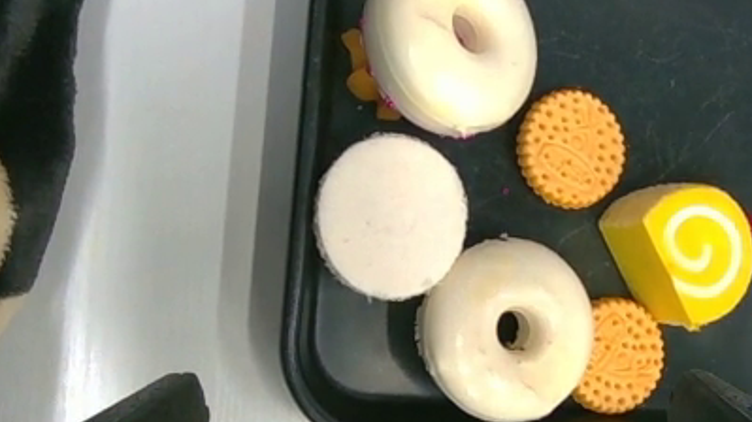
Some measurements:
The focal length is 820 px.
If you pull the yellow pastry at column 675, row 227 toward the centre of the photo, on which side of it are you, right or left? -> Left
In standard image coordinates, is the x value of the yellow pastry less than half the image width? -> No
